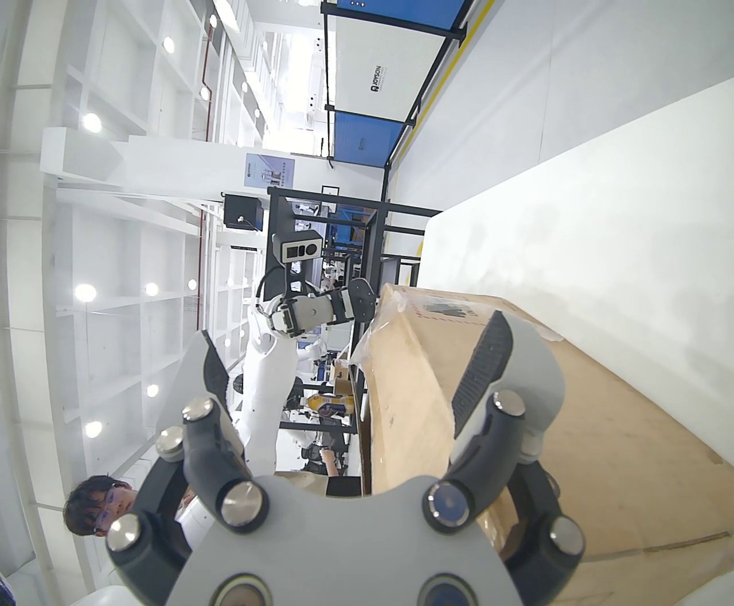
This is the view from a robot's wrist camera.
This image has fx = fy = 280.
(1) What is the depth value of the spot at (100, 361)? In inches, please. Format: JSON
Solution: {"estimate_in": 137.2}
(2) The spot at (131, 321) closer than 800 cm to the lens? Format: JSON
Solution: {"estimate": true}
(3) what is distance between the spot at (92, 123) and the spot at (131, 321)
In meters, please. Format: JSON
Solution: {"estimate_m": 2.633}
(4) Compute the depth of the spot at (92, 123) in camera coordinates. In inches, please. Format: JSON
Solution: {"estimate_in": 114.5}
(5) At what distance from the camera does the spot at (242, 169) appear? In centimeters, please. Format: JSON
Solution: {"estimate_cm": 304.0}
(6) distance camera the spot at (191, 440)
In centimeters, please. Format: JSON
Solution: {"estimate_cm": 6.6}
